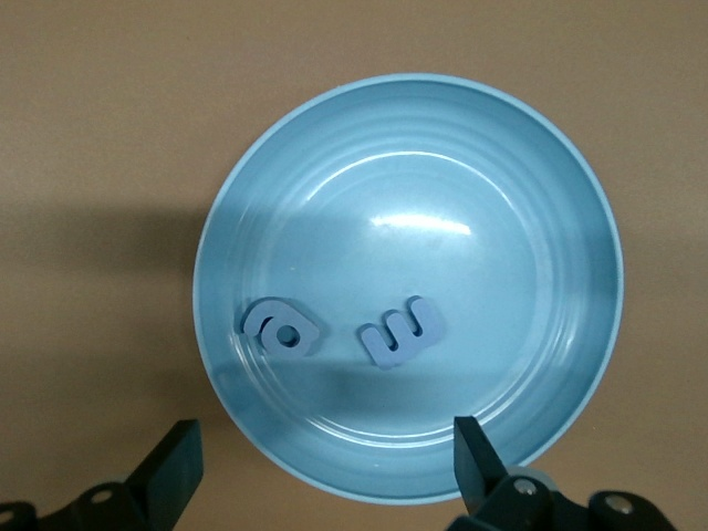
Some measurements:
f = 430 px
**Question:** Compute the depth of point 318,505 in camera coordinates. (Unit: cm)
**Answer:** 22.5 centimeters

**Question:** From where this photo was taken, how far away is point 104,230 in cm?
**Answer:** 20.0 centimeters

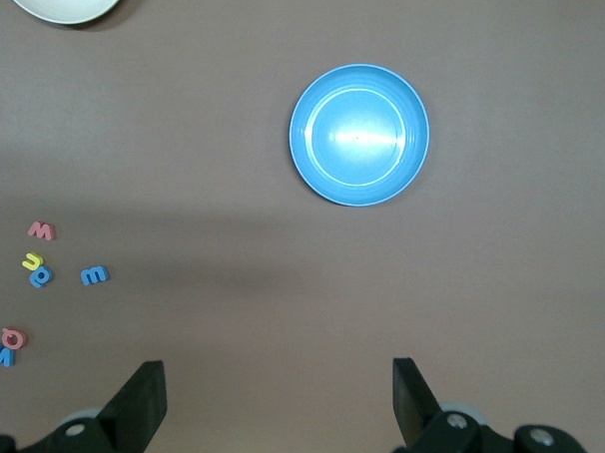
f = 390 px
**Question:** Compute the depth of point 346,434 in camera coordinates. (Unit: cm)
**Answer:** 63.1 centimeters

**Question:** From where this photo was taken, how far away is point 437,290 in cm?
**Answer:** 59.5 centimeters

